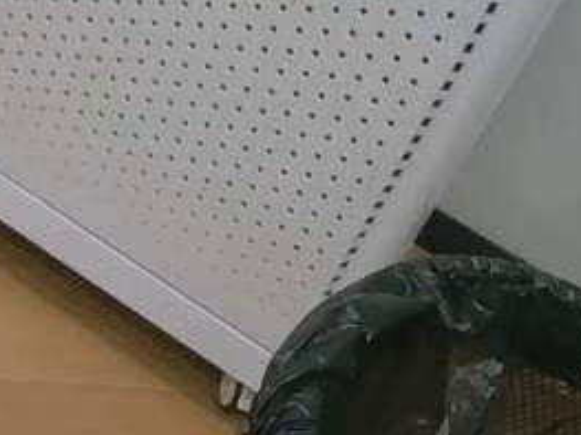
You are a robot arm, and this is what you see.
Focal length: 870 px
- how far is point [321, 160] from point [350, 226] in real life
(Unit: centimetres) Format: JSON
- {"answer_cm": 5.2}
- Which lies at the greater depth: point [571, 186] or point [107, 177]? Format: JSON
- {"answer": "point [571, 186]"}
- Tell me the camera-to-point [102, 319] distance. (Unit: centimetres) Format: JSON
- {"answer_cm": 78.1}
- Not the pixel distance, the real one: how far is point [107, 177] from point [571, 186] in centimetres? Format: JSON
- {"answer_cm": 63.2}
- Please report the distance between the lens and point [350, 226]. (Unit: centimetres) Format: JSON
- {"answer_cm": 62.7}
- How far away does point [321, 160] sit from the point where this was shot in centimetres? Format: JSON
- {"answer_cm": 61.7}
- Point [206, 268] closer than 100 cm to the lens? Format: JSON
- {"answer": true}
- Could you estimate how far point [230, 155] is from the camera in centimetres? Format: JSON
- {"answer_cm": 64.1}
